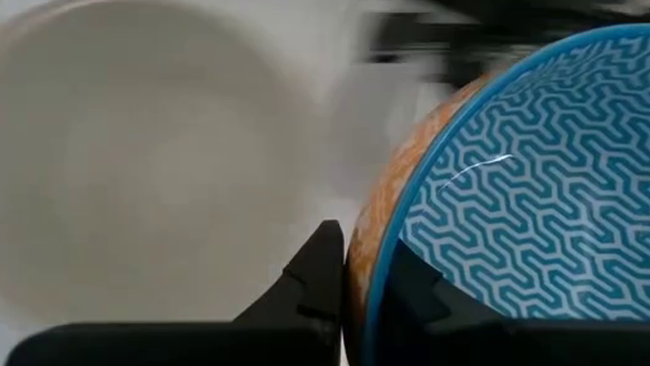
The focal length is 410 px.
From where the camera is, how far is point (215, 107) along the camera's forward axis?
27.8 centimetres

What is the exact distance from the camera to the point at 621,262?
0.400 ft

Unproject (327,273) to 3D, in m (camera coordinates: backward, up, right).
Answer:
(-0.074, -0.016, 0.000)

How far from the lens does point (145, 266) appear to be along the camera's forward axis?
25.1cm

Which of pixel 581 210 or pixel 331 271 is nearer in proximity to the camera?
pixel 331 271

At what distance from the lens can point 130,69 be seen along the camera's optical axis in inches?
10.06

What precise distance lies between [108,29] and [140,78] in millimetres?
34

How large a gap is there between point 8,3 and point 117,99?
0.13 metres

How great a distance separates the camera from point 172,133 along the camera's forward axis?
10.93 inches

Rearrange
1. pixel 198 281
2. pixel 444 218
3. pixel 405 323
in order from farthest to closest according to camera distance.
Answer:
pixel 198 281, pixel 444 218, pixel 405 323

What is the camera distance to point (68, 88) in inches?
9.81

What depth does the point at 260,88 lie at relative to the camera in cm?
27.3

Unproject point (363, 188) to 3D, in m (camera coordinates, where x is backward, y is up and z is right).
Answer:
(-0.329, -0.004, 0.031)

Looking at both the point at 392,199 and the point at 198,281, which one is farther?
the point at 198,281

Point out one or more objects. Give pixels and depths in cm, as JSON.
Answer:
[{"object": "orange outer wall", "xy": [381, 213], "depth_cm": 8.0}]

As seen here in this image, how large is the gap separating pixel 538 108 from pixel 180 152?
0.23 m

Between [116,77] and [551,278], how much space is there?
0.851 ft

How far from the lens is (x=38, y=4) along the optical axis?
290 mm
